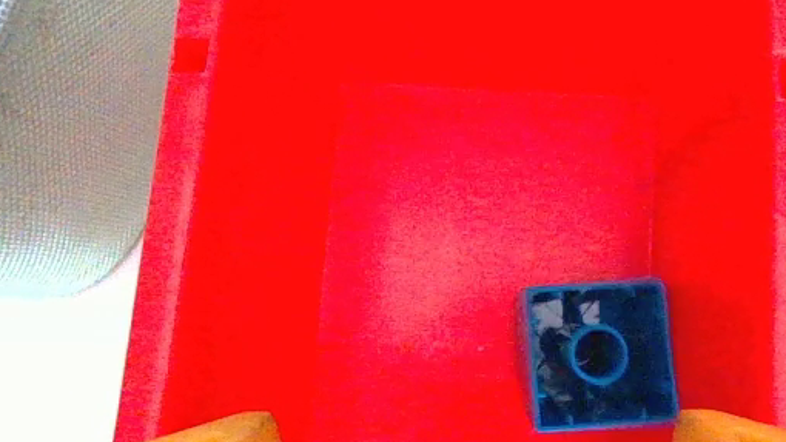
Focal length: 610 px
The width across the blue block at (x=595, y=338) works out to 3.3 centimeters.
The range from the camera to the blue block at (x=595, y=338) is 13.9 centimeters.
